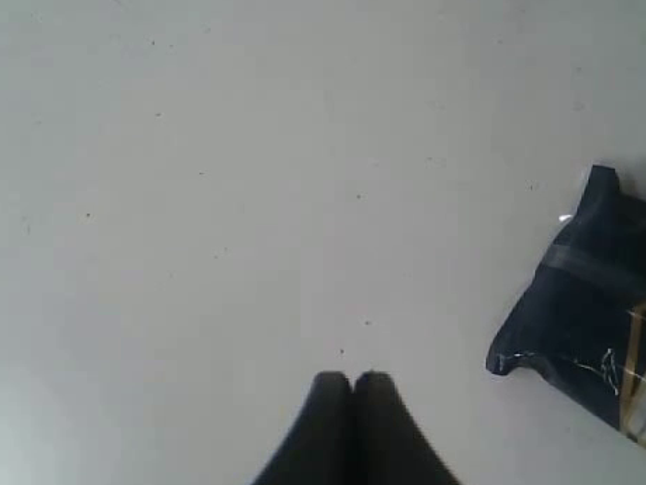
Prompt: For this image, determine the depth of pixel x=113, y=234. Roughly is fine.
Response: 45 centimeters.

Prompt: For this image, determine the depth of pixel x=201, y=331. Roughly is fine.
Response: 39 centimeters.

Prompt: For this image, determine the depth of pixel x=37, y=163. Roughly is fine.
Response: 50 centimeters.

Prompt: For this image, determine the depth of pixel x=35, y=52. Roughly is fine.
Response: 54 centimeters.

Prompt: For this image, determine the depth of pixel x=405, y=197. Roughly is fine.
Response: 35 centimeters.

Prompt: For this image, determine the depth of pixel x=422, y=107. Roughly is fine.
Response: 36 centimeters.

